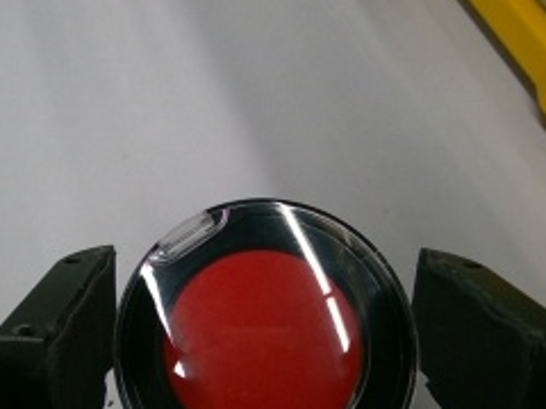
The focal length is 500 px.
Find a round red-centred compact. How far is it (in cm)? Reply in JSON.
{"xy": [267, 339], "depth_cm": 8.4}
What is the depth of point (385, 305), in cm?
8.5
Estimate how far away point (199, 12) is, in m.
0.230
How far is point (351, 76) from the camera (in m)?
0.213
